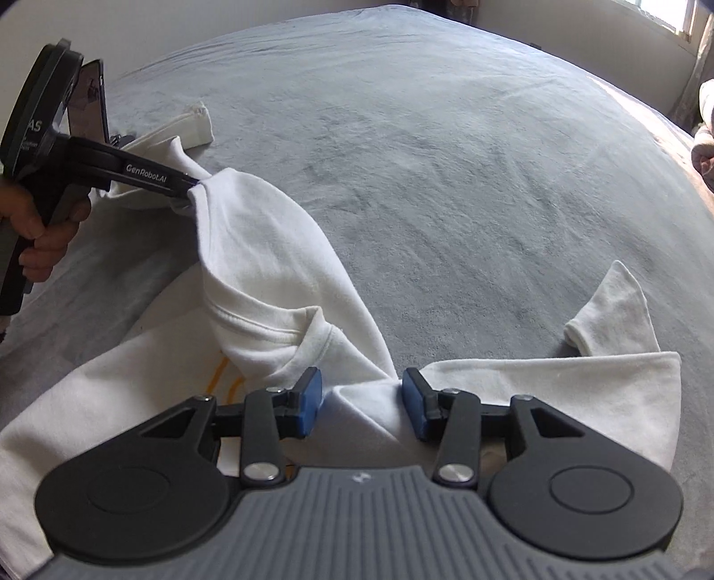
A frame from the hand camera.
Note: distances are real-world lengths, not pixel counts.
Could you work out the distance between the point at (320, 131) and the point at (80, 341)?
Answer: 31.6 centimeters
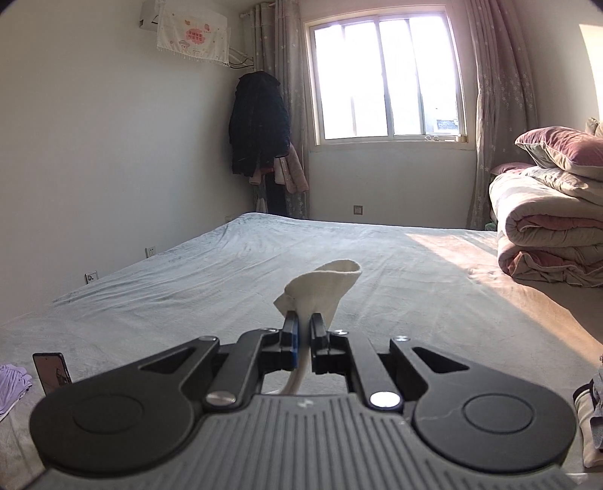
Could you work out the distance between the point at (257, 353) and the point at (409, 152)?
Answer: 241.8 centimeters
